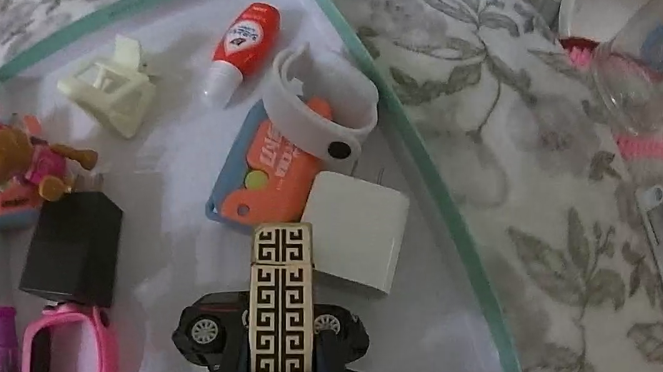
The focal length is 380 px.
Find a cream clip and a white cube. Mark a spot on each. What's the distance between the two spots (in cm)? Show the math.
Cream clip: pixel (111, 93), depth ≈ 17.9 cm
White cube: pixel (358, 230), depth ≈ 14.6 cm
Gap in the image plane ≈ 14.0 cm
Depth gap = 17.9 - 14.6 = 3.3 cm
Total distance = √(gap in the image plane² + depth gap²) = √(14.0² + 3.3²) = 14.4 cm
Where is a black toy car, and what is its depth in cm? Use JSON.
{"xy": [208, 330], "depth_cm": 13.8}
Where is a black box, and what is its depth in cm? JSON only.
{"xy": [74, 249], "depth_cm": 15.4}
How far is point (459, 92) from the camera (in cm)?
19.4
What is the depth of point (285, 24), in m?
0.212
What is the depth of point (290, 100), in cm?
15.1
